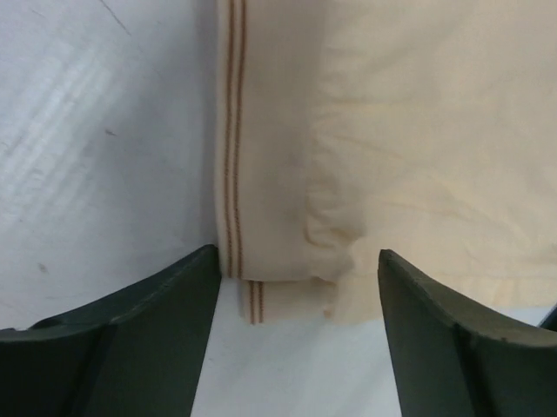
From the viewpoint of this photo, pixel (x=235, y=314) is 16.7 centimetres away.
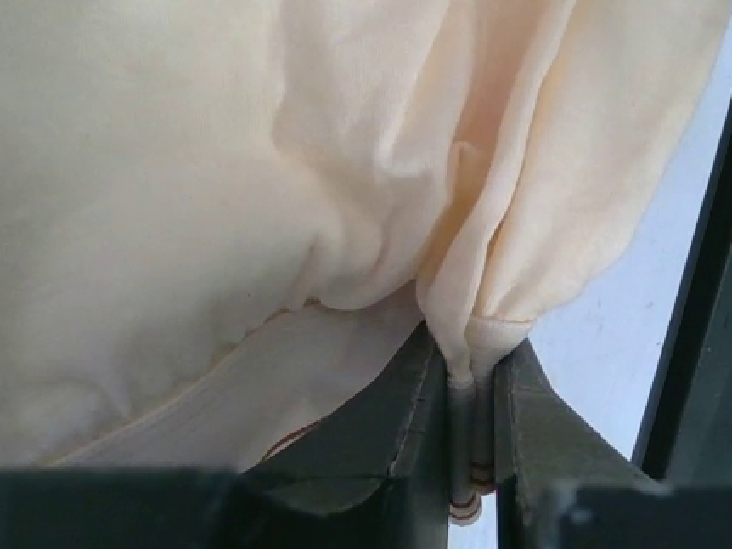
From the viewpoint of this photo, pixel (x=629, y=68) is 14.2 centimetres away.
